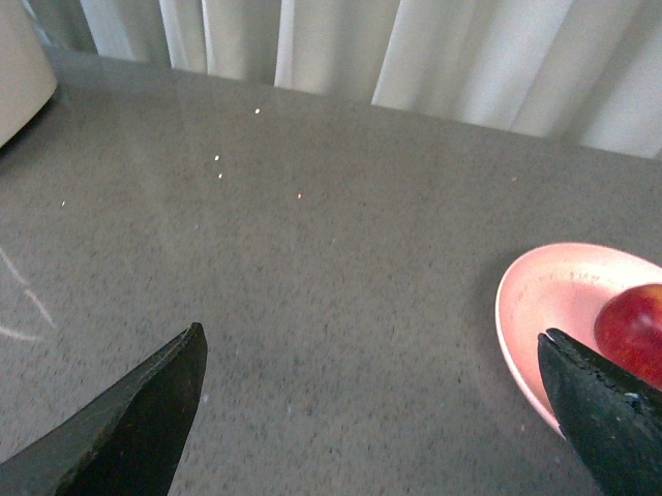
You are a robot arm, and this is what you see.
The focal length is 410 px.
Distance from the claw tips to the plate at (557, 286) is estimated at 37.1 centimeters.
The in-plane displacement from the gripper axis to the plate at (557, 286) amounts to 21.5 centimeters to the right and 16.1 centimeters down.
